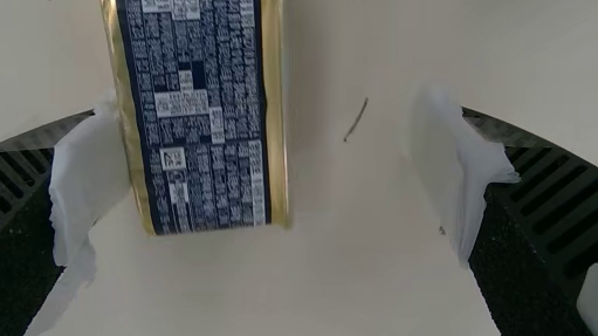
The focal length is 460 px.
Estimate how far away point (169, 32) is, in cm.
12.6
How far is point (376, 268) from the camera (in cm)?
24.7
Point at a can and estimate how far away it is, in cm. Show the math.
Position in the image: (194, 18)
Endpoints: (117, 94), (285, 81)
Span in the image = √((285 - 117)² + (94 - 81)²) = 169 px
Real span ≈ 4.8 cm
Depth = focal length × real span / span in the image = 460 × 4.8 / 169 = 13.1 cm
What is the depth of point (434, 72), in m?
0.212
